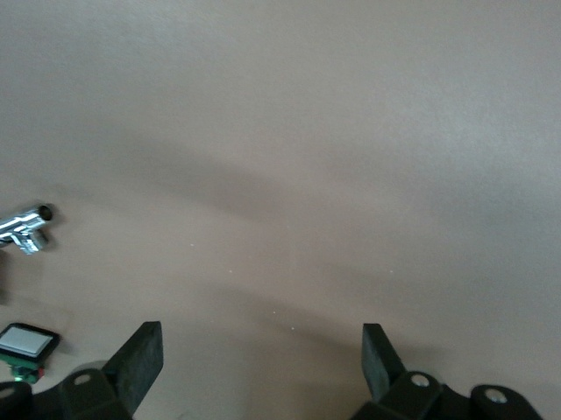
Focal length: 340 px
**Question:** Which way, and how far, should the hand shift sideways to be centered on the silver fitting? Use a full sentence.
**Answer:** Taken left-right from the claw, the silver fitting is located 21.4 centimetres left.

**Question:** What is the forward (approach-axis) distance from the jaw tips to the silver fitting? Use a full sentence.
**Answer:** The approach depth from the fingertips to the silver fitting is about 12.6 centimetres.

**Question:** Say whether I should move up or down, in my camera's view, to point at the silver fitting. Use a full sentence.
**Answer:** Seen from the hand camera, aiming at the silver fitting calls for a shift up.

